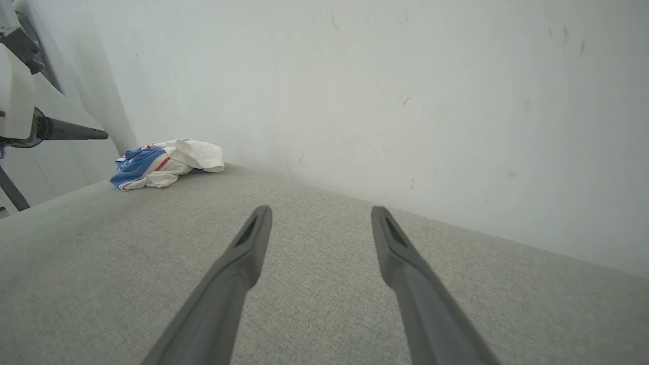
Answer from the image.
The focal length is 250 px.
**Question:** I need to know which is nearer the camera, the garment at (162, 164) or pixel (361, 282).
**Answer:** Pixel (361, 282)

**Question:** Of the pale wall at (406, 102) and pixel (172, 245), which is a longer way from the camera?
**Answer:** The pale wall at (406, 102)

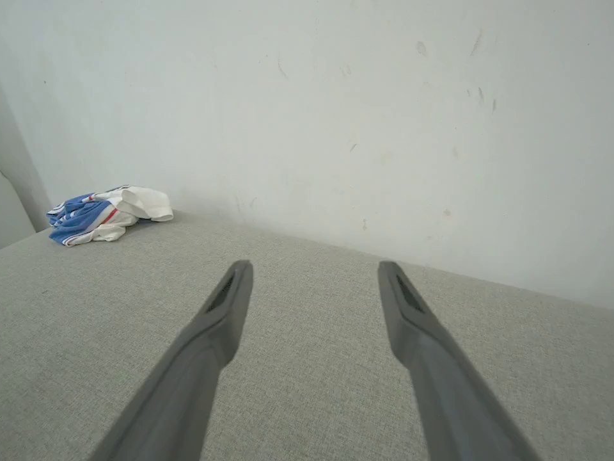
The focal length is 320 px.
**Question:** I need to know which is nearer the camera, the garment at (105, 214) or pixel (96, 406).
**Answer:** Pixel (96, 406)

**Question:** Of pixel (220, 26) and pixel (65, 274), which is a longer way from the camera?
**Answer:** Pixel (220, 26)

